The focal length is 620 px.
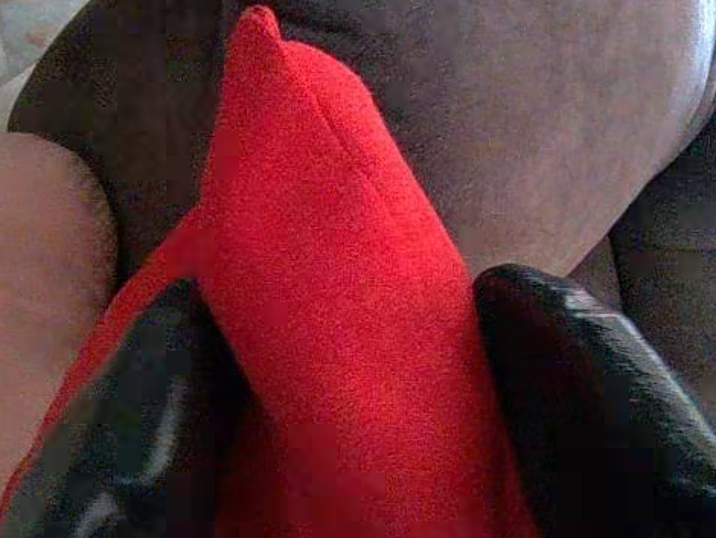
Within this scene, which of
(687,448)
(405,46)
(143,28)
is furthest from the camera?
(143,28)

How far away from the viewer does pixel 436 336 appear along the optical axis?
0.081 meters

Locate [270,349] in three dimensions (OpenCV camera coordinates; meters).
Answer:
(-0.011, 0.010, 0.075)

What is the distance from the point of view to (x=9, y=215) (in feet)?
1.224

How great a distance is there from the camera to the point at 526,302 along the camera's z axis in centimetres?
8.1

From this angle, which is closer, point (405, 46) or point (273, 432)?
point (273, 432)

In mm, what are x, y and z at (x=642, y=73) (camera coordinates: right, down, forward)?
(127, -87, 281)

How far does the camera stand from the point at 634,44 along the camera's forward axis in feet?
0.887

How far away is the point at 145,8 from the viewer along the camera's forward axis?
30.7 cm

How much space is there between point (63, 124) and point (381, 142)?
36.9 centimetres

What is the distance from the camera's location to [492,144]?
211 mm

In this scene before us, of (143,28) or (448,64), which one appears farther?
(143,28)

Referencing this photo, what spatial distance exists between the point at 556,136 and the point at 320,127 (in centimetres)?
17.3

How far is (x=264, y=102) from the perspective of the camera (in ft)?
0.271

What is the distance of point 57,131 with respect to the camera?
0.398 m

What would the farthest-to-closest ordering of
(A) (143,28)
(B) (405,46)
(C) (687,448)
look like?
(A) (143,28) > (B) (405,46) > (C) (687,448)

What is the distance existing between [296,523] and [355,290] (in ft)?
0.099

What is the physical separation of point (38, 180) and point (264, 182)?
0.357 metres

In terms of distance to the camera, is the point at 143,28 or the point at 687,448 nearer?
the point at 687,448

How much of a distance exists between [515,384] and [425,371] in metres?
0.013

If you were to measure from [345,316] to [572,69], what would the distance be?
0.638 ft

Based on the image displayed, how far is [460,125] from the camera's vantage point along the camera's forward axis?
7.95 inches

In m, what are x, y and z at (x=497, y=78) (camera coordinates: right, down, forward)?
(0.046, -0.063, 0.206)
